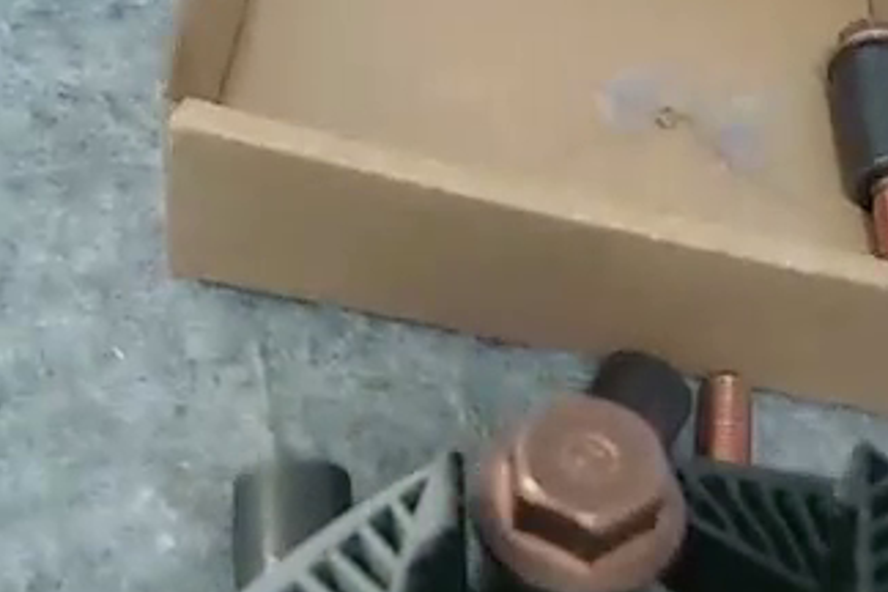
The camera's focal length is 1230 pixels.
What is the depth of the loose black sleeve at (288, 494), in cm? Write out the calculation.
Physical size ≈ 1.9 cm
Endpoints: (230, 538), (333, 461)
Size in pixels = √((333 - 230)² + (538 - 461)²) = 129 px
Depth = focal length × physical size / size in pixels = 1230 × 1.9 / 129 = 18.1 cm
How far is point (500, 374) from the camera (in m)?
0.213
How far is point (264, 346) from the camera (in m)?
0.200
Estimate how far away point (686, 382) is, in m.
0.222
